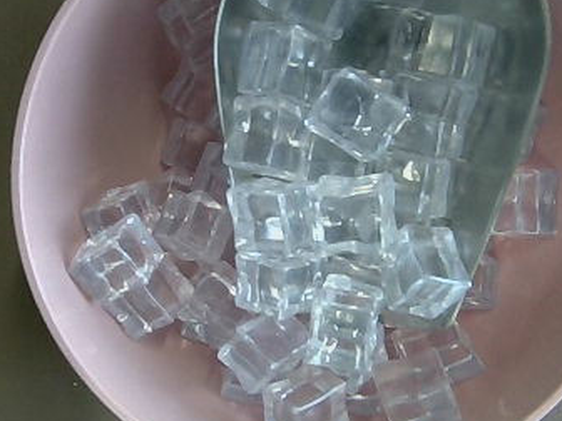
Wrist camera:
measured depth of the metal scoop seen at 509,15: 239 millimetres
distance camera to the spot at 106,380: 250 millimetres
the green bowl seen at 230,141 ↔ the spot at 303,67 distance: can't see any green bowl
